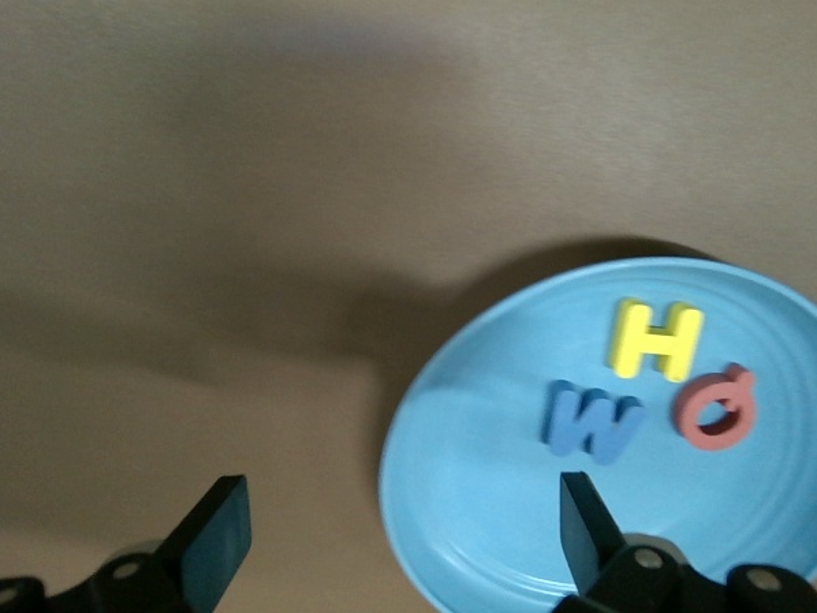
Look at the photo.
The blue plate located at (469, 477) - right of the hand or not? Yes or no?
Yes
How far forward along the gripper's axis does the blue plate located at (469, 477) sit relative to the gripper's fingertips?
Roughly 6.2cm
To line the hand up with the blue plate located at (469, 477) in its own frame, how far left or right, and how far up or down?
2.4cm right and 3.0cm down
